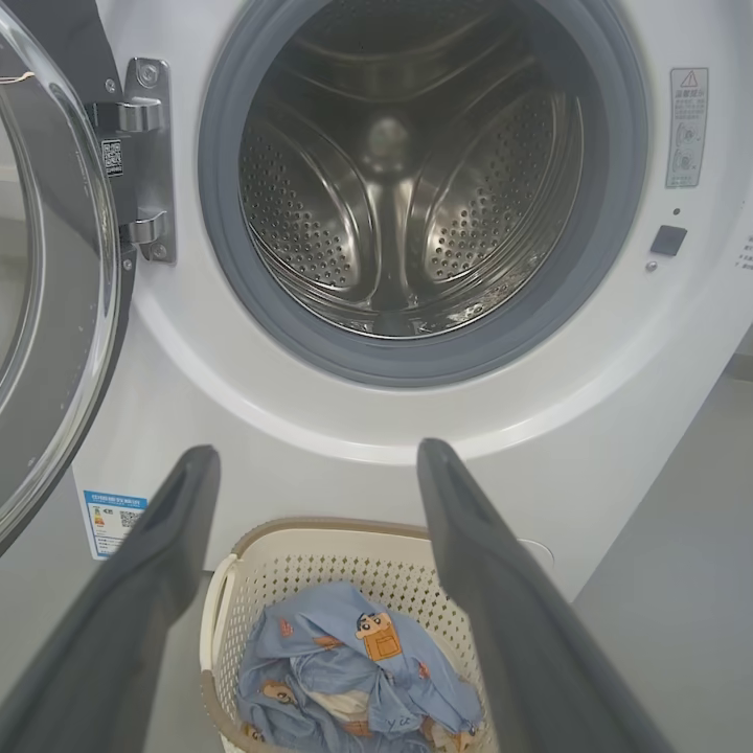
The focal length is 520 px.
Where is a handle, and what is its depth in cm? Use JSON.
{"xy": [223, 576], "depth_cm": 43.0}
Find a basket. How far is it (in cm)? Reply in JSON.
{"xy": [297, 552], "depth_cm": 52.3}
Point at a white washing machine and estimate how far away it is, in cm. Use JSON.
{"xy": [418, 275], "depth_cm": 45.3}
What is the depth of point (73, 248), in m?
0.236
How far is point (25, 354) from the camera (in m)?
0.261
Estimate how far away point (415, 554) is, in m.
0.534
